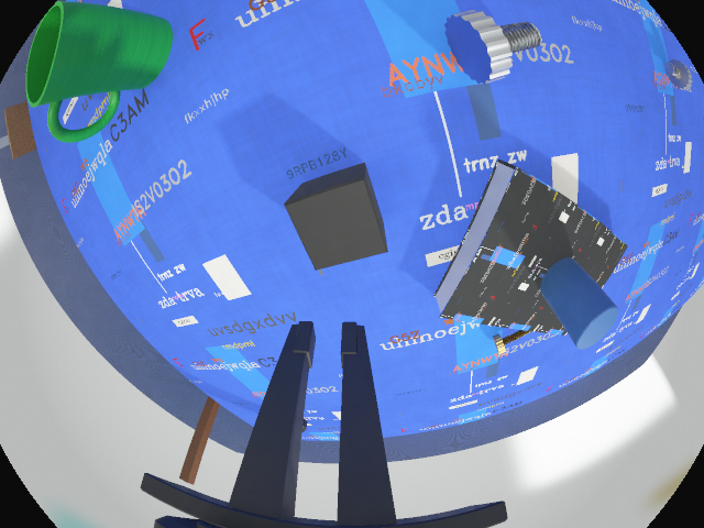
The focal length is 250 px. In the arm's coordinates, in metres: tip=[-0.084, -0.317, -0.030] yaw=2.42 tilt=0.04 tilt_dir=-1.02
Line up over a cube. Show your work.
Cube: at (338, 217)
Spot straight below the gripper: (342, 246)
Offset right in the picture ≈ -0.002 m
Offset up in the picture ≈ 0.019 m
Picture right, in the arm's axes = (cos(yaw), sin(yaw)) = (cos(2.42), sin(2.42)) = (-0.751, 0.661)
Picture up, in the arm's axes = (-sin(yaw), cos(yaw)) = (-0.661, -0.751)
Move = offset right × picture right + offset up × picture up = -0.002 × (-0.751, 0.661) + 0.019 × (-0.661, -0.751) = (-0.011, -0.016) m
Target = tip + move = (-0.084, -0.317) + (-0.011, -0.016) = (-0.095, -0.333) m
Length of the move = √((-0.011)² + (-0.016)²) = 0.019 m
Already lined up (within 0.02 m)? 0.019 < 0.02, so yes
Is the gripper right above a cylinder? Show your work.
Cylinder: at (579, 303)
Spot straight below the gripper: (342, 246)
Offset right in the picture ≈ 0.178 m
Offset up in the picture ≈ -0.025 m
Picture right, in the arm's axes = (cos(yaw), sin(yaw)) = (cos(2.42), sin(2.42)) = (-0.751, 0.661)
Picture up, in the arm's axes = (-sin(yaw), cos(yaw)) = (-0.661, -0.751)
Move = offset right × picture right + offset up × picture up = 0.178 × (-0.751, 0.661) + (-0.025) × (-0.661, -0.751) = (-0.117, 0.136) m
Target = tip + move = (-0.084, -0.317) + (-0.117, 0.136) = (-0.201, -0.181) m
Length of the move = √((-0.117)² + 0.136²) = 0.179 m
Lined up (within 0.02 m)? 0.179 ≥ 0.02, so no
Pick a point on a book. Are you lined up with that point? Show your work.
Book: at (521, 253)
Spot straight below the gripper: (342, 246)
Offset right in the picture ≈ 0.139 m
Offset up in the picture ≈ -0.012 m
Picture right, in the arm's axes = (cos(yaw), sin(yaw)) = (cos(2.42), sin(2.42)) = (-0.751, 0.661)
Picture up, in the arm's axes = (-sin(yaw), cos(yaw)) = (-0.661, -0.751)
Move = offset right × picture right + offset up × picture up = 0.139 × (-0.751, 0.661) + (-0.012) × (-0.661, -0.751) = (-0.096, 0.101) m
Target = tip + move = (-0.084, -0.317) + (-0.096, 0.101) = (-0.180, -0.216) m
Length of the move = √((-0.096)² + 0.101²) = 0.139 m
Lined up (within 0.02 m)? 0.139 ≥ 0.02, so no
